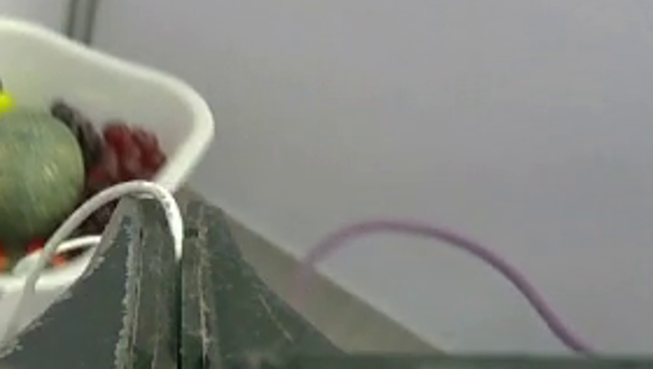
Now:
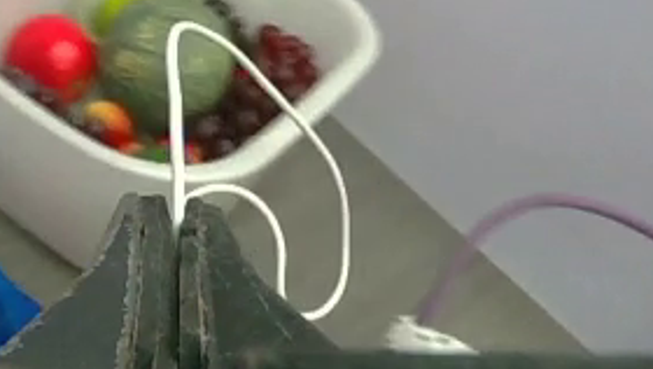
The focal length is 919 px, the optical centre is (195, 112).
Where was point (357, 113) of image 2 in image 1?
[216, 185]
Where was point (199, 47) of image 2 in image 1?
[50, 156]
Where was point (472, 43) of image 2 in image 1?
[300, 103]
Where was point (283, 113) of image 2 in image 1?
hidden
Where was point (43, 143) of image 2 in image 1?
out of view
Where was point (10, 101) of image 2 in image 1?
out of view
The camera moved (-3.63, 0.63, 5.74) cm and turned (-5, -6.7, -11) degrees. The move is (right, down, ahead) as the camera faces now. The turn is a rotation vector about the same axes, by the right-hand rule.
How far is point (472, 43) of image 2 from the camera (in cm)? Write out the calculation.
Match in image 1: (300, 103)
Lens distortion: small
With the camera's turn undone = (300, 103) rotated by (5, 6.7, 11) degrees = (418, 53)
Disparity in x = 418 - 472 = -54 px
Pixels from centre = 418 - 195 = 223 px
Depth = (focal length · move right - pixels from centre · move ahead) / disparity = (919 · (-3.63) - 223 · 5.74) / (-54) = (-3335.97 - 1280.02) / (-54) = -4615.99 / (-54) = 85.5 cm
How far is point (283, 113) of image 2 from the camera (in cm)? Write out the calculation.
Match in image 1: hidden, so can't triangulate
Depth by eye ≈ 74.7 cm
